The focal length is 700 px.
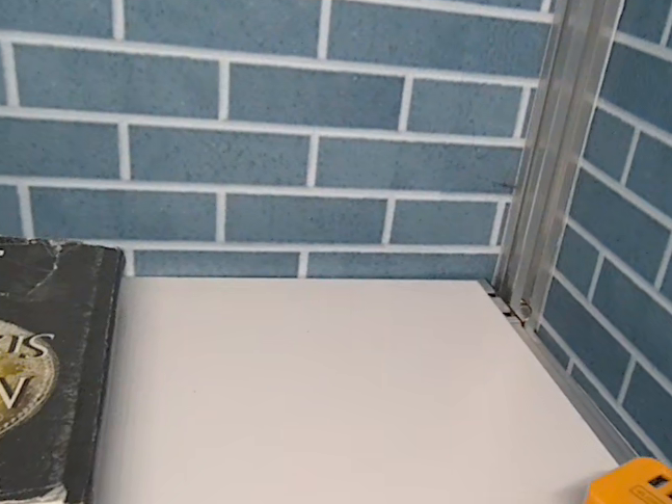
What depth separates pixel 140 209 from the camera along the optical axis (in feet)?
1.582

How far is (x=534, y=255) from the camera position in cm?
53.2

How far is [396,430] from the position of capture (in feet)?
1.202

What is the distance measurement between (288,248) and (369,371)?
0.128m

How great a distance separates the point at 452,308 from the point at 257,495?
23.6 cm

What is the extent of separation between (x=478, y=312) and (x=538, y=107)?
0.141 m

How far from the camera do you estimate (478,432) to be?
37.3 centimetres

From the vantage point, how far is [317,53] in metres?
0.465

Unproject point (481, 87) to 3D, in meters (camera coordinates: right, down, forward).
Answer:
(0.101, -0.101, 0.493)

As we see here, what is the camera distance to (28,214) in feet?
1.553

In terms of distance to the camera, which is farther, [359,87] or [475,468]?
[359,87]

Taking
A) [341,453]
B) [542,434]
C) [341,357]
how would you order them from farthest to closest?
1. [341,357]
2. [542,434]
3. [341,453]

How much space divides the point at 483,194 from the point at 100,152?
0.880 ft

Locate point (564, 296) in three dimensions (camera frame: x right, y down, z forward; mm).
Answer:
(176, 35, 528)

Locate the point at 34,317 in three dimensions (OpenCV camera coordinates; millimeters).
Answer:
(-151, 33, 358)

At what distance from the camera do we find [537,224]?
1.718ft

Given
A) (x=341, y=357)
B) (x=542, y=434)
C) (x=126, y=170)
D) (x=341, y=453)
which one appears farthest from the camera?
(x=126, y=170)

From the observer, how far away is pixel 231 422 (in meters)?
0.352

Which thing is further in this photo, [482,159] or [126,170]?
[482,159]

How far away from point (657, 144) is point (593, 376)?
0.153 meters

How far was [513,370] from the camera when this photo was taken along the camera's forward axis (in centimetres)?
43.7
